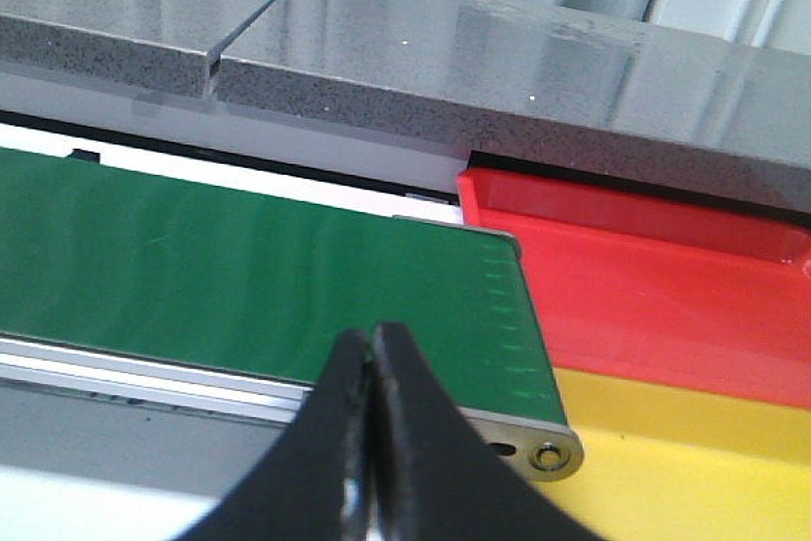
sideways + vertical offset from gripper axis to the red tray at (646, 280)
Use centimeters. 20.9 to the right and 16.7 down
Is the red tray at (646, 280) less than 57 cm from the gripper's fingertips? Yes.
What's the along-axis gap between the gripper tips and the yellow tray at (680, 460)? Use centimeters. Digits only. 17.7
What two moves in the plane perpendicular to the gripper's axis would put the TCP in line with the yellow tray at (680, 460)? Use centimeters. 15.8 to the right and 17.7 down
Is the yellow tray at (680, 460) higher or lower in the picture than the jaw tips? Lower.
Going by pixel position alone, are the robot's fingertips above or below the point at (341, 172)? Below.
